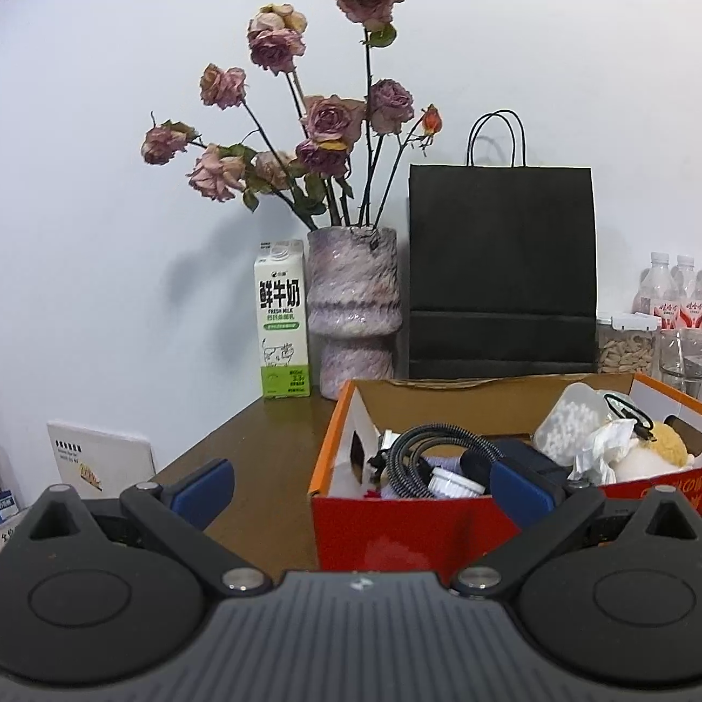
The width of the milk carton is 7.0 centimeters.
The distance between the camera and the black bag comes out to 48.7 centimeters.
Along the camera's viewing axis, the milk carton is 56.7 centimeters out.
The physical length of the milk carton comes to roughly 23.0 centimeters.
